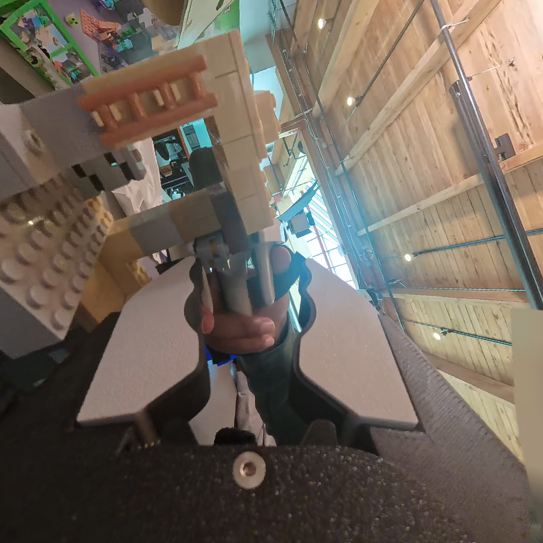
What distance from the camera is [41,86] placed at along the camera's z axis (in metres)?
0.317

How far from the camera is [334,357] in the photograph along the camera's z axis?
7.7 cm

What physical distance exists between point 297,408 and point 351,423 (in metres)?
0.018

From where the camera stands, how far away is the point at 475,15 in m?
2.355

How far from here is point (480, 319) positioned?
3.576 metres

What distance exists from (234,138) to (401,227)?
4.930 m

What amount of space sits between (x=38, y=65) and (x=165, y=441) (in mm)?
451

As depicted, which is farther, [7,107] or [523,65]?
[523,65]

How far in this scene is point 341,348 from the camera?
0.080m

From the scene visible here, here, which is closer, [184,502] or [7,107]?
[184,502]

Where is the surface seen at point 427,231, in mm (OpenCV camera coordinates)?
(2133, -538, 4006)

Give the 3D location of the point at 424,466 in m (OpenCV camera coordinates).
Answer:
(0.029, 0.038, 0.055)

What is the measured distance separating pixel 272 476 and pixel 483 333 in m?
4.494

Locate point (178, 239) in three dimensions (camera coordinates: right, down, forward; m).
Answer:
(-0.045, -0.015, 0.128)

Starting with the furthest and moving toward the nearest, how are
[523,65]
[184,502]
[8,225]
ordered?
[523,65] > [8,225] > [184,502]

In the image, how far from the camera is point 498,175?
7.713 feet

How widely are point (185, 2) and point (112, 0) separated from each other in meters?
0.156

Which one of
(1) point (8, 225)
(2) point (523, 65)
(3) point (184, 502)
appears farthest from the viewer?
(2) point (523, 65)

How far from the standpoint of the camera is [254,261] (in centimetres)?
18.1

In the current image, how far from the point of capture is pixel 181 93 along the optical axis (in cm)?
8.0

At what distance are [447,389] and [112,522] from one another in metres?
0.075

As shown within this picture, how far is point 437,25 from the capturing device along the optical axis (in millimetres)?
2868
